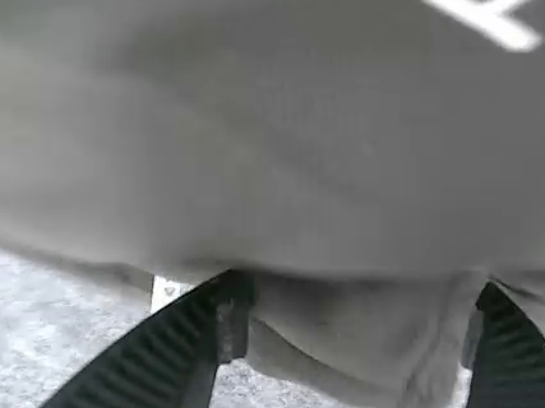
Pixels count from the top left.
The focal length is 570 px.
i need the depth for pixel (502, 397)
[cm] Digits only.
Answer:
9.0
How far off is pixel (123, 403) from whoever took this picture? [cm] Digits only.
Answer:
8.9
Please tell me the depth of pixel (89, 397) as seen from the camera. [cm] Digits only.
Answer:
8.9
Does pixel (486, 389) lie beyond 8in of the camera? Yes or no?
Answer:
No
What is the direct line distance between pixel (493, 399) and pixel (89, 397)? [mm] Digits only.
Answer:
62
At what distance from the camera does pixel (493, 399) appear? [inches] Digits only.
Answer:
3.5
